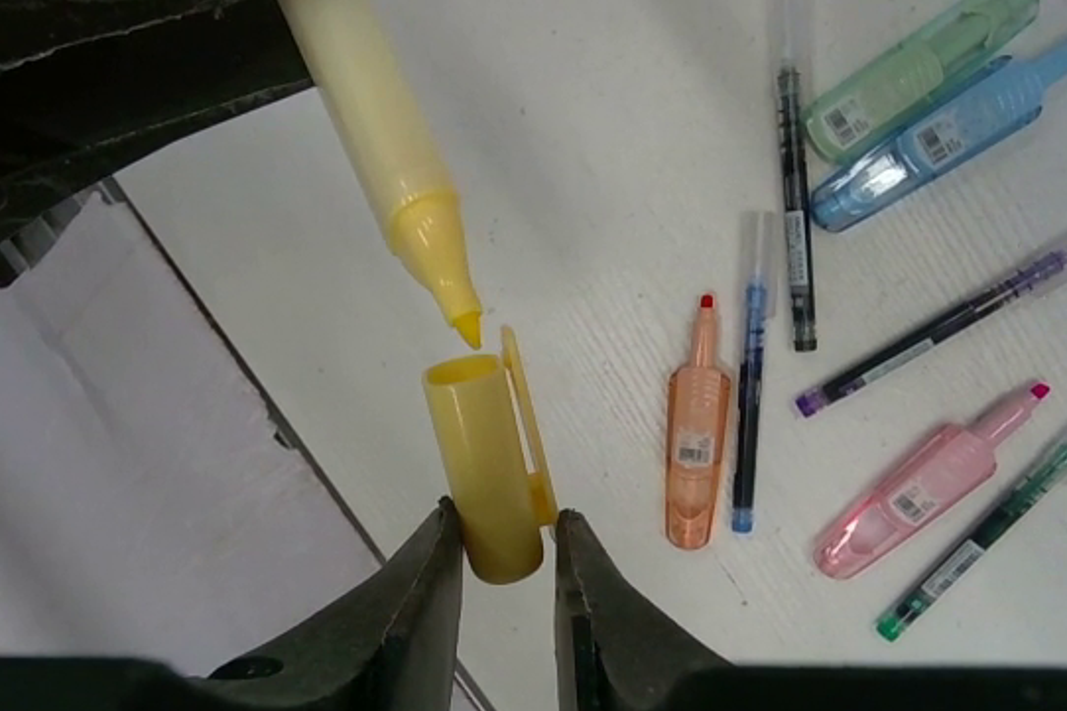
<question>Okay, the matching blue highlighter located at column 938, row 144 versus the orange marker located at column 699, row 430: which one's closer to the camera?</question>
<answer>matching blue highlighter</answer>
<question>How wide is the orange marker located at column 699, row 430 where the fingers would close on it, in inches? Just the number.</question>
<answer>1</answer>
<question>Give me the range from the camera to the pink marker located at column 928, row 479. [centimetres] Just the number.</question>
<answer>32</answer>
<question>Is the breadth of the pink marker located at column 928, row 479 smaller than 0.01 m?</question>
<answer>No.</answer>
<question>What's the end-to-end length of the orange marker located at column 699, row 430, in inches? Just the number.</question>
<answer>5</answer>
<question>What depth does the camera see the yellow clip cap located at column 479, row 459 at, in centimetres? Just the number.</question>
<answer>13</answer>
